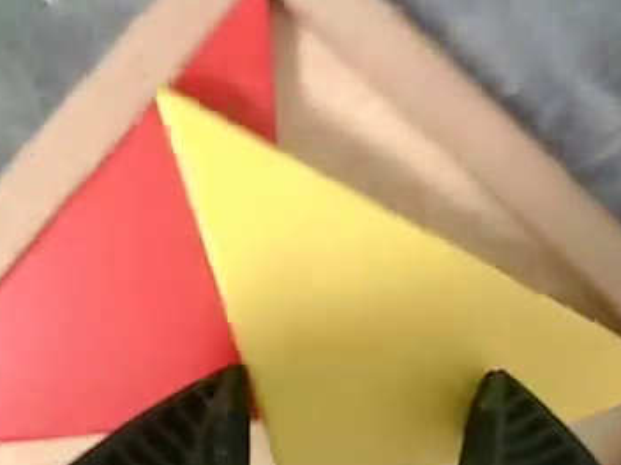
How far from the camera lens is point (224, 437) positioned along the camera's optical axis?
0.112 meters

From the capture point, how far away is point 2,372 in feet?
0.430

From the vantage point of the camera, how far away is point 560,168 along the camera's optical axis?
0.132m

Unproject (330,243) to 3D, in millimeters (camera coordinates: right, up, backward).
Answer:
(3, -2, -131)

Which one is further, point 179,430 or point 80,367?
point 80,367

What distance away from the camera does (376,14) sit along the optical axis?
126 millimetres

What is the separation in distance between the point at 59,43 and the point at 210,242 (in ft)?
0.137

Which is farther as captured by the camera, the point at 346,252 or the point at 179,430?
the point at 346,252

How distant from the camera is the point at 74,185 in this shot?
12.7cm

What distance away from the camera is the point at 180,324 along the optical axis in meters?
0.133

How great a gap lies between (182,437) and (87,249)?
0.123 feet

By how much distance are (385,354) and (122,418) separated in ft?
0.151

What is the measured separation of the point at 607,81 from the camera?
138 mm

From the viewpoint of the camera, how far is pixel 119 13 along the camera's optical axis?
0.433 feet

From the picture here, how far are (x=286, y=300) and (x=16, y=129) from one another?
2.12 inches

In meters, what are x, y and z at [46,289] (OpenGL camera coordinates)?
(-0.043, -0.009, -0.129)

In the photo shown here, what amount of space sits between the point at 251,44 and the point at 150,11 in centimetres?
1.6

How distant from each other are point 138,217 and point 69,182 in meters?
0.012

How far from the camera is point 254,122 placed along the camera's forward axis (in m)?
0.128

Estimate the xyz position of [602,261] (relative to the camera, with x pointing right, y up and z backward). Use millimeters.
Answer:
(48, -5, -135)
